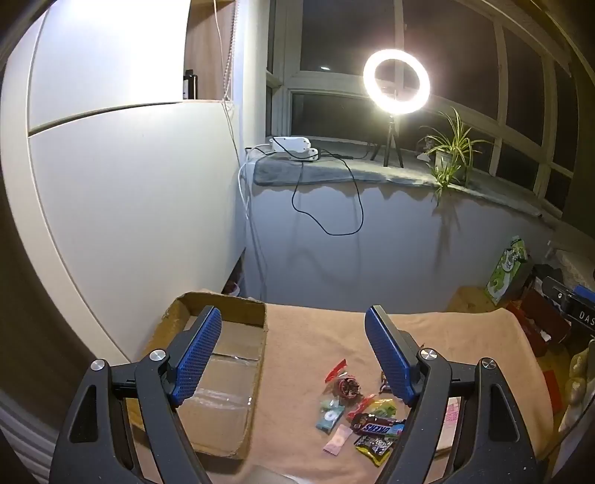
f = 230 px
Operator: Please determine how far apart the spot at pixel 232,64 and the spot at pixel 351,270 are. Measure in centimeters.
Robot: The distance of the spot at pixel 232,64 from the spot at pixel 351,270 is about 84.1 centimeters.
Operator: distance camera the spot at pixel 209,165
Measure in centimeters.
Robot: By my estimate, the spot at pixel 209,165 is 49.9 centimeters from the camera.
Operator: Which is nearer to us in this shot, the spot at pixel 350,81 or the spot at pixel 351,270?
Robot: Between the spot at pixel 351,270 and the spot at pixel 350,81, the nearer to the camera turns out to be the spot at pixel 351,270.
Operator: In the actual world, the spot at pixel 151,176 is how far from the spot at pixel 350,81 (centimeters)?
Robot: Between the spot at pixel 151,176 and the spot at pixel 350,81, the distance is 133.1 centimeters.
Operator: How far off is the spot at pixel 437,418 from whoever took this picture (centimeters)?
Robot: The camera's distance to the spot at pixel 437,418 comes out to 4.2 centimeters.
